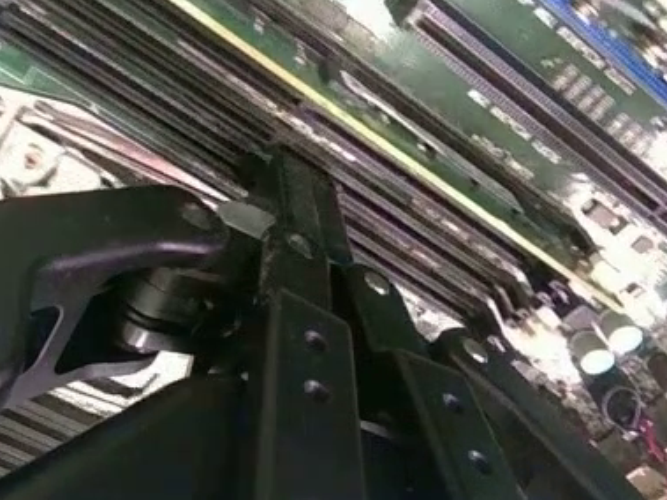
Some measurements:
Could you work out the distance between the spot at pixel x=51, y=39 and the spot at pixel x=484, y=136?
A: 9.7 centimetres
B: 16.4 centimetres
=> A
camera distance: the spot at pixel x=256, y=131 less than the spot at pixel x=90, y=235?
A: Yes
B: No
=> B
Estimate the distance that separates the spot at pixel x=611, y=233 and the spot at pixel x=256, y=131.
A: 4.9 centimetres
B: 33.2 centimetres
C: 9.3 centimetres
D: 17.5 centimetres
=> C
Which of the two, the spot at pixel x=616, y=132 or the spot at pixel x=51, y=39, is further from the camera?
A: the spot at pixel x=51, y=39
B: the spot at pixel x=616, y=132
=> B
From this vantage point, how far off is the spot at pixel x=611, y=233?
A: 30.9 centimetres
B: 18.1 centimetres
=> B
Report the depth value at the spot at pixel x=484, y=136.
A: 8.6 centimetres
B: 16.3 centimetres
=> B
